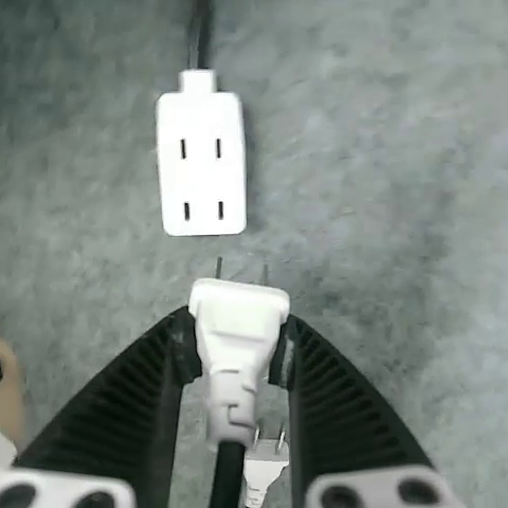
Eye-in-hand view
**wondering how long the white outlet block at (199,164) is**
Around 59 mm

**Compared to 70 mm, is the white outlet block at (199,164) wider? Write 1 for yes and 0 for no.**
0

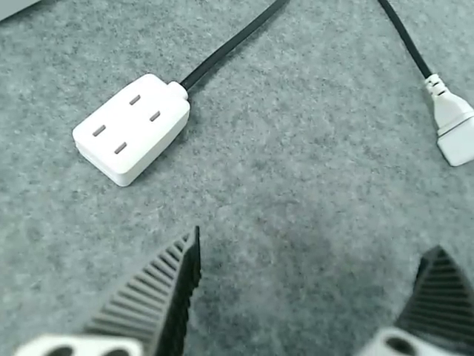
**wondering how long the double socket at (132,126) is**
Around 47 mm

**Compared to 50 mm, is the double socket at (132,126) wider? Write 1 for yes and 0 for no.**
0

